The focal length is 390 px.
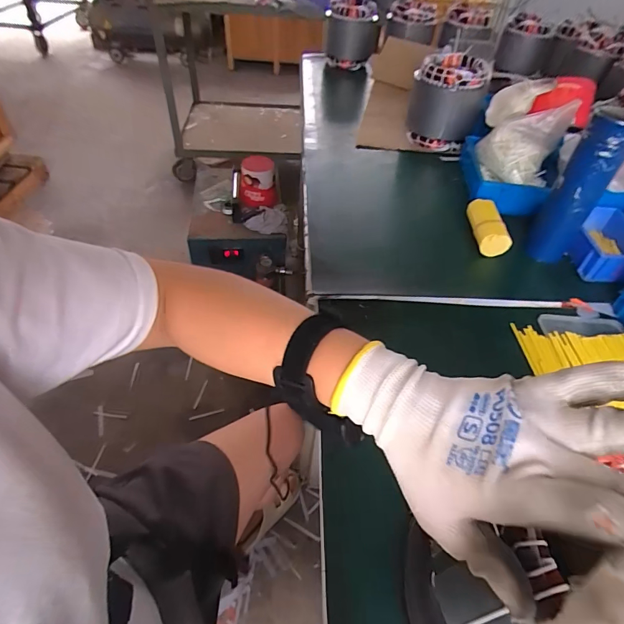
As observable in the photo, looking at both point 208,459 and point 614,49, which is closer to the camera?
point 208,459

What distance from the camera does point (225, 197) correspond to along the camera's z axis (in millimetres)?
1402

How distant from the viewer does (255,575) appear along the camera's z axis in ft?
3.201

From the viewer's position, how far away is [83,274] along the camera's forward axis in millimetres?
267

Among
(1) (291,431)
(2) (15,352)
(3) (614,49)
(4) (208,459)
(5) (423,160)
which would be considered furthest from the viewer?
(3) (614,49)

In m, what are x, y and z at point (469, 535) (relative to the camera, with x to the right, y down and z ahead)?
(0.082, 0.118, 0.205)

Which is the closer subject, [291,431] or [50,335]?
[50,335]

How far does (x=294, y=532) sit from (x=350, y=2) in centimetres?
153.2

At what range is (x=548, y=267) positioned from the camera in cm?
64.4

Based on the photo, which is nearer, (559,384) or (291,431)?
(559,384)

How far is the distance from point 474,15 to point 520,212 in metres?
0.884

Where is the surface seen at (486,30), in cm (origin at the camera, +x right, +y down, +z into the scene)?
(56.9, -91.9, 128.0)

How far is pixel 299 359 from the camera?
270 millimetres

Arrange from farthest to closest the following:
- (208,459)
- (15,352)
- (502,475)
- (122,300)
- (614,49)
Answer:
(614,49) > (208,459) > (122,300) > (15,352) > (502,475)

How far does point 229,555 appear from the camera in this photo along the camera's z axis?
546 mm

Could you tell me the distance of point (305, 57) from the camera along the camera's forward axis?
1.400 metres

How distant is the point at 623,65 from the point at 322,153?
93.2 cm

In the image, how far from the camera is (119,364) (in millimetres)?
1299

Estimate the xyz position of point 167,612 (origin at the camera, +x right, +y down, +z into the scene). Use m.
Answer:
(-0.152, 0.314, 0.409)

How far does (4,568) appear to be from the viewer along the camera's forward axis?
0.654 feet

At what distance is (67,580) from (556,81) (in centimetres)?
104.0

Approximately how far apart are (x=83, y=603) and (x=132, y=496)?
307 mm

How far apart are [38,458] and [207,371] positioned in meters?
1.062
